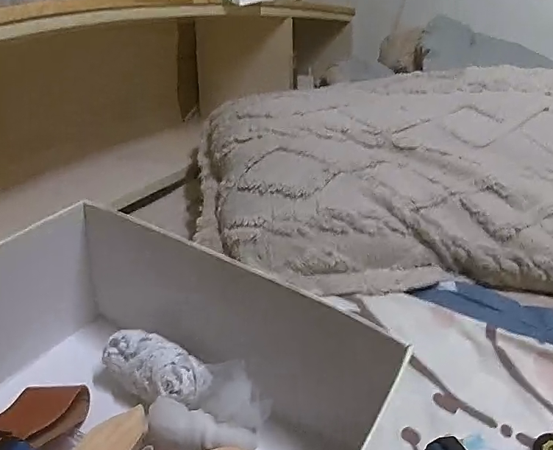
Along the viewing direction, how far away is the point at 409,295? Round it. 47 cm.
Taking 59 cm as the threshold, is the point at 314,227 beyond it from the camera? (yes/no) No.
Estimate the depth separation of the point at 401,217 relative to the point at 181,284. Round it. 18 cm.
